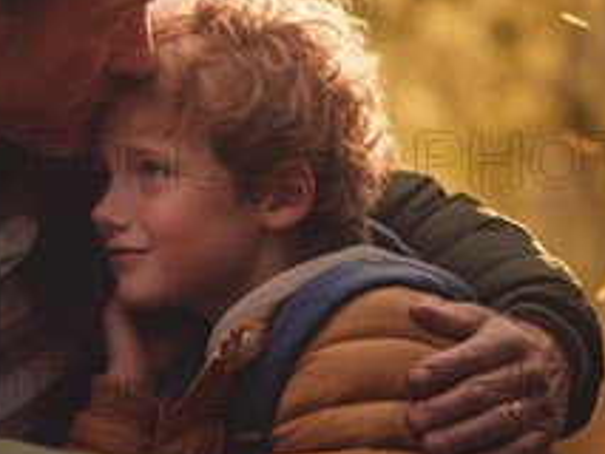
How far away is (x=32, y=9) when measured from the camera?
3.70m

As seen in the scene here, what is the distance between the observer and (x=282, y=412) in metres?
3.17

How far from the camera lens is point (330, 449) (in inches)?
122

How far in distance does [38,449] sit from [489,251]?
1.38 metres

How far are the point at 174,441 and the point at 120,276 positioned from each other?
346mm

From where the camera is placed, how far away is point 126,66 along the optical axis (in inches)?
144

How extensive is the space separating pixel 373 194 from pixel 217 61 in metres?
0.37

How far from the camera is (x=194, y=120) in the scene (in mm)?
3561

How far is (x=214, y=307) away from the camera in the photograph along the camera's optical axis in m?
3.57

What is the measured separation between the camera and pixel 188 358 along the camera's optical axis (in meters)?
3.58

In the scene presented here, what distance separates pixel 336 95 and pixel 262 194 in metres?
0.24

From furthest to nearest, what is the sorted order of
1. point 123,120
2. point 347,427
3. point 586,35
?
point 586,35 → point 123,120 → point 347,427

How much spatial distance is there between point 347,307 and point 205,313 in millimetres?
417

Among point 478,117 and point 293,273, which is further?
point 478,117

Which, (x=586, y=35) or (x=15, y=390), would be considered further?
(x=586, y=35)

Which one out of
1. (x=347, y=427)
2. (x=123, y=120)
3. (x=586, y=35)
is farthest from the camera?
(x=586, y=35)

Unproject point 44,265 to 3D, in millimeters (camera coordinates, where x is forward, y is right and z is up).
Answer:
(3772, -467, -70)

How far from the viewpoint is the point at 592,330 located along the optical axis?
12.6 ft

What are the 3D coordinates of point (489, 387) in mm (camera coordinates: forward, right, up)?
(3272, 287, -247)

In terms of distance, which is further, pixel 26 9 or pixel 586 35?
pixel 586 35

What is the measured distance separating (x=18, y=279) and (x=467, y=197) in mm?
925

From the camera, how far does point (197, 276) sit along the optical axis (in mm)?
3531

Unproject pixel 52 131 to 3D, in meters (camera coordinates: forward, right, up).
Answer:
(3.72, -0.45, 0.17)
